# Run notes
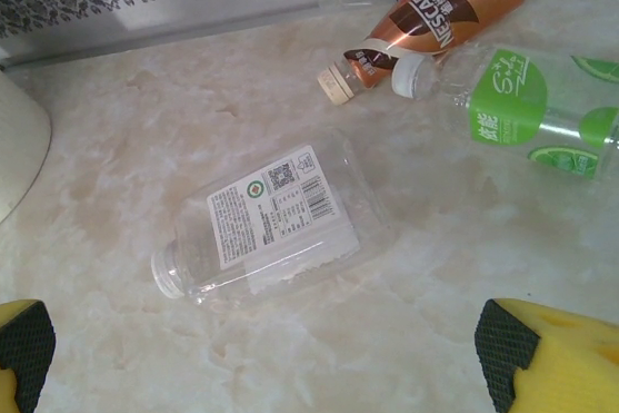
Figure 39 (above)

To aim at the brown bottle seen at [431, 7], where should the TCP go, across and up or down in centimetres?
Right 12.3 centimeters, up 3.2 centimeters
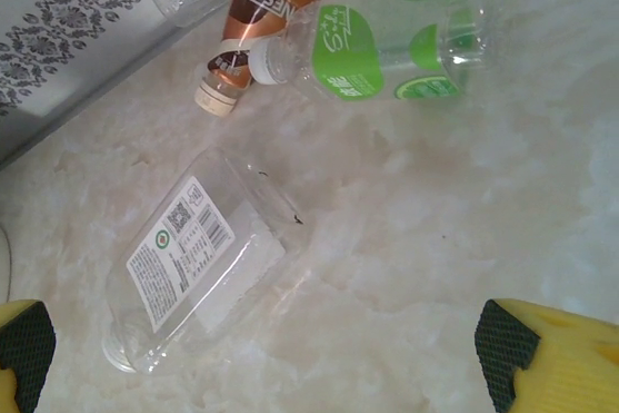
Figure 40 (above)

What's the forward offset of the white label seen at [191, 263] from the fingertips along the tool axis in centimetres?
14.8 centimeters
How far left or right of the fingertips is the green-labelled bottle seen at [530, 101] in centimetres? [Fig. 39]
Right 15.2 centimeters
